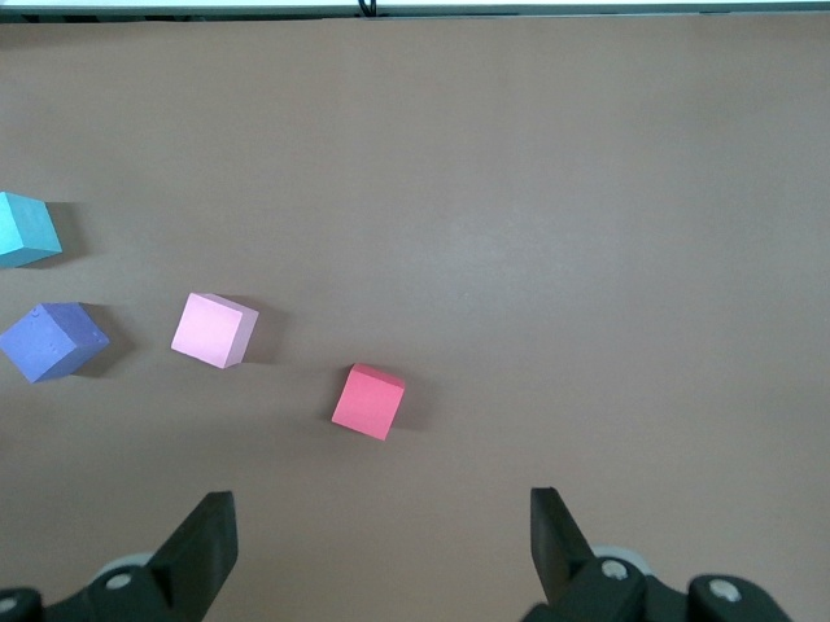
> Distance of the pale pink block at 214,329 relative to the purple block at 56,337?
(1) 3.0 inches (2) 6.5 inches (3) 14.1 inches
2
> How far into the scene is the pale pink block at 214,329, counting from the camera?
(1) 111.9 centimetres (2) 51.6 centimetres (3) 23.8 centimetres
2
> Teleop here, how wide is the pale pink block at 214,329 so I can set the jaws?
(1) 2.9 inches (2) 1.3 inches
1
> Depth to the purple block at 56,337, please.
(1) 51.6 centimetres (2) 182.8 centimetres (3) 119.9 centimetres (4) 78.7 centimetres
1
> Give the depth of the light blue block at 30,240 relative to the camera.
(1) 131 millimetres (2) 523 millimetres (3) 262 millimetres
2
